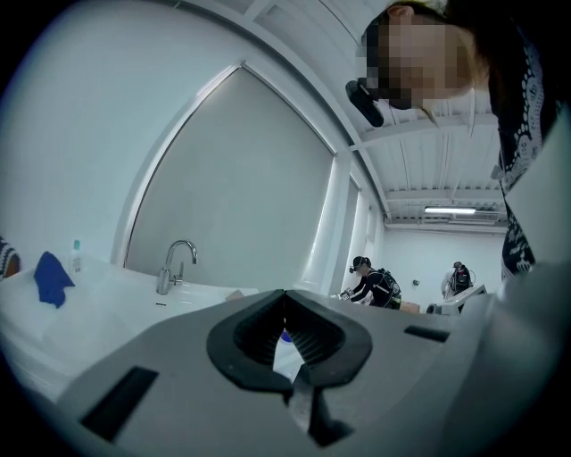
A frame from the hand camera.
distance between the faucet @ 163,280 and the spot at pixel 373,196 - 335.6 cm.
